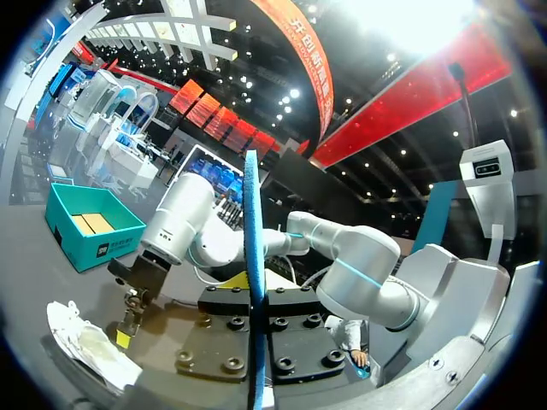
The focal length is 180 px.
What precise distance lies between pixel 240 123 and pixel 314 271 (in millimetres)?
5617

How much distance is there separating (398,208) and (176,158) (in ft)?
27.56

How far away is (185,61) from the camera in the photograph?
4.25 metres

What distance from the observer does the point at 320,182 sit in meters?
2.35

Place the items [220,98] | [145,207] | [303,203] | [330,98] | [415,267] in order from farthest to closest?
[220,98]
[330,98]
[145,207]
[303,203]
[415,267]

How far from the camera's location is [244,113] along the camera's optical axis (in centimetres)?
612.1

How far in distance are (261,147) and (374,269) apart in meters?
6.39

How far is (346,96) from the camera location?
3.75 m

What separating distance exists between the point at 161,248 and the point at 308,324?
28.9 cm

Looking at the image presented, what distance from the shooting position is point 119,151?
3.53m

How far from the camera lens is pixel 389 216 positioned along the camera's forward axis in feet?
19.66

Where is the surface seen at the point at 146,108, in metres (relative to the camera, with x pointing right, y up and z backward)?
(-3.670, 2.930, -4.004)

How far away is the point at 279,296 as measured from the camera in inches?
3.11

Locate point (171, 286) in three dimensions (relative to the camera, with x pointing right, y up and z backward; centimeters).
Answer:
(-39.4, -33.7, -61.2)

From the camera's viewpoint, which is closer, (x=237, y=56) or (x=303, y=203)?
(x=303, y=203)

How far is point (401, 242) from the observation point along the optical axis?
523.5 cm

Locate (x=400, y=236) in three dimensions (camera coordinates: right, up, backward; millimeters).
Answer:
(5104, -1218, -5506)

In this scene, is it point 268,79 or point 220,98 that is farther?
point 220,98

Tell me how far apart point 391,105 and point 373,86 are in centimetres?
100.9

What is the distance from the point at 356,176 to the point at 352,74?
377.1 cm

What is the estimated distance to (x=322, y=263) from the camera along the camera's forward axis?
247.8 cm

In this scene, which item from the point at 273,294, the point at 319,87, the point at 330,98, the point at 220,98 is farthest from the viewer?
the point at 220,98

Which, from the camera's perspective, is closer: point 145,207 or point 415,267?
point 415,267
